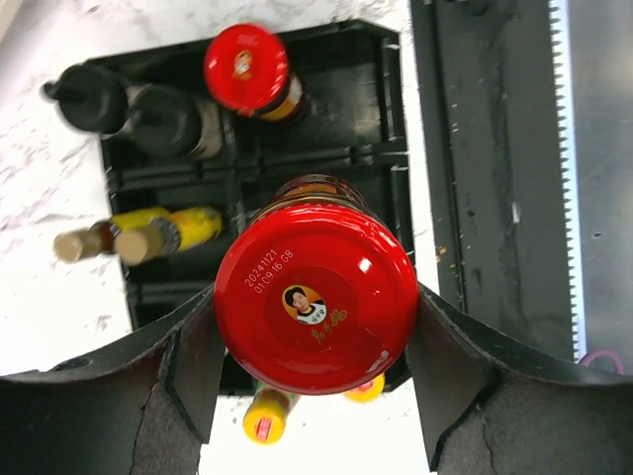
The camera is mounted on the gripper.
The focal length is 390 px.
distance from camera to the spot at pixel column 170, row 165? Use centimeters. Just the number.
38.7
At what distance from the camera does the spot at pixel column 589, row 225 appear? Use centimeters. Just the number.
42.1
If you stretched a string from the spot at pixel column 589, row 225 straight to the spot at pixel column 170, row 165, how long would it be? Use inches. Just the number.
17.8
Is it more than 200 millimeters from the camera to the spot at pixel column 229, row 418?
yes
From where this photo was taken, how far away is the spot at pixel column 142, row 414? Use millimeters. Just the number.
73
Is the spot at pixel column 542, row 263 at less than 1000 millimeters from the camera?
yes
